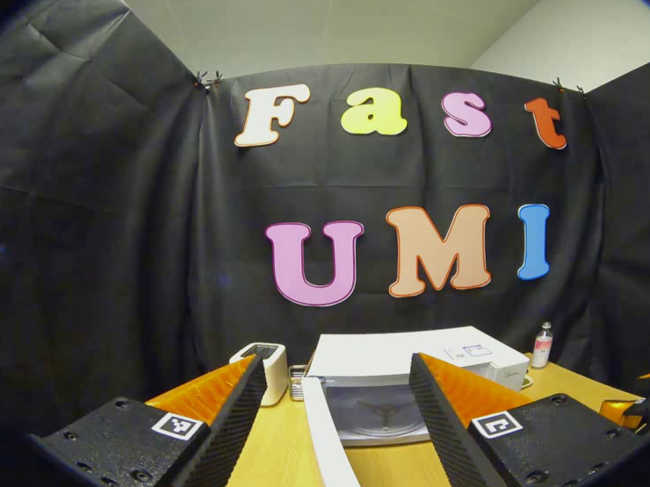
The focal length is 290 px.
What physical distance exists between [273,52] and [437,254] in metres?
1.811

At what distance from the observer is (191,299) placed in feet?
2.934

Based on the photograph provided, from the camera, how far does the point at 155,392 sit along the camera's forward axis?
0.624m

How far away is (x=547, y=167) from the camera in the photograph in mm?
814

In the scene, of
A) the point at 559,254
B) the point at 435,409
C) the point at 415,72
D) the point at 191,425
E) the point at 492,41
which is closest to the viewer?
the point at 191,425

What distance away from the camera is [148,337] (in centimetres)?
67.2

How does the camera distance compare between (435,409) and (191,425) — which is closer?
(191,425)

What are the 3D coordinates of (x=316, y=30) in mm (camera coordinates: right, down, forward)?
(-88, -1696, 1430)

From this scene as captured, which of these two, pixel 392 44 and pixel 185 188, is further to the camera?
pixel 392 44

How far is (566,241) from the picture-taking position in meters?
0.782

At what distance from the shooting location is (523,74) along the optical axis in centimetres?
118.4

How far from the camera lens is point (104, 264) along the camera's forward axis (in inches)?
21.47

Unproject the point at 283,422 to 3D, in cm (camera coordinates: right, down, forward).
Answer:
(-11.1, 51.1, 56.6)

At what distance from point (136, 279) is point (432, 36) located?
2.352 meters

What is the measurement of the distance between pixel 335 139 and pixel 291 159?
0.579ft

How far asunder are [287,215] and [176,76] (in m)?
0.793

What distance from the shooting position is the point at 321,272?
0.888 meters

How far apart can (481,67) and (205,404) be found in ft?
8.237

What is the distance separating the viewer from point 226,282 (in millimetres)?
914

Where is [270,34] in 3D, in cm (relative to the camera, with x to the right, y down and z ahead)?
(-41.2, -166.2, 143.1)

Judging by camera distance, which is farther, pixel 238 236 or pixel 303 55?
pixel 303 55

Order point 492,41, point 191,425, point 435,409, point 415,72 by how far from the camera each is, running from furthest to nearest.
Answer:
point 492,41, point 415,72, point 435,409, point 191,425

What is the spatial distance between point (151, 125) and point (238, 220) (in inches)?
19.06
